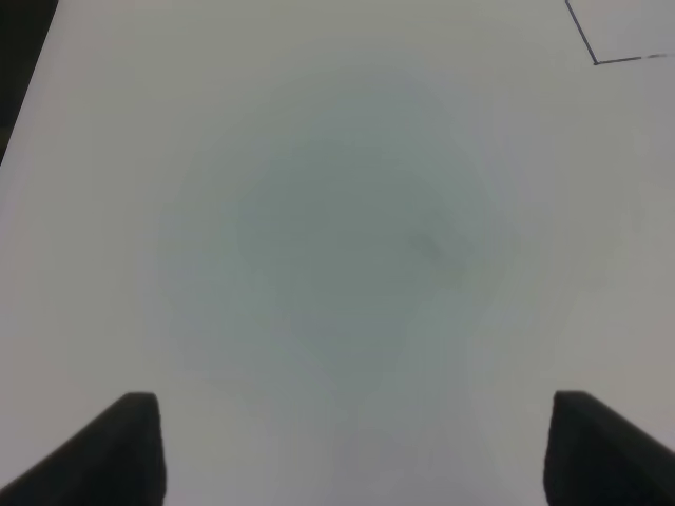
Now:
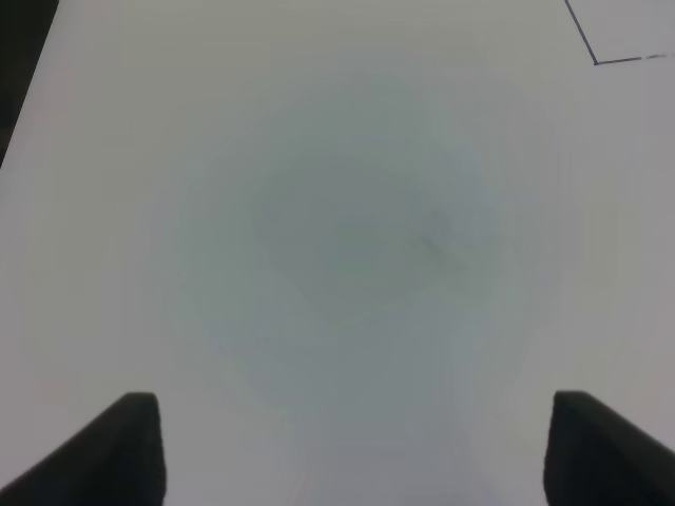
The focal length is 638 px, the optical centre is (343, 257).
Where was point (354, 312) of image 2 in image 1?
[355, 311]
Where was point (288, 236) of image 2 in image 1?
[288, 235]
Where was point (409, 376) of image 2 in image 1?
[410, 376]
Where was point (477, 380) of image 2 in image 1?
[477, 379]
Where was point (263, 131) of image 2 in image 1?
[263, 130]
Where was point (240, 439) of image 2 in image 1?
[241, 438]
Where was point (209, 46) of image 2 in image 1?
[209, 46]
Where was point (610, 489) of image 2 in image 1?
on the gripper
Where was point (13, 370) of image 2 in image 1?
[13, 369]
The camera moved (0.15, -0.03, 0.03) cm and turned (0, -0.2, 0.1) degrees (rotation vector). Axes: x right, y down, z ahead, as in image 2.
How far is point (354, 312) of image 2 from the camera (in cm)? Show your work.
Match in image 1: (355, 311)
Lens distortion: small
Without the rotation = (355, 311) rotated by (0, 0.2, -0.1) degrees = (357, 311)
Parallax in x = 357 - 354 = 3 px, too small to triangulate
Depth by eye ≈ 40.5 cm
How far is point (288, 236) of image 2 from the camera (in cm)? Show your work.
Match in image 1: (288, 235)
Lens distortion: small
Without the rotation = (288, 235) rotated by (0, 0.2, -0.1) degrees = (290, 235)
Parallax in x = 290 - 288 = 2 px, too small to triangulate
Depth by eye ≈ 43.7 cm
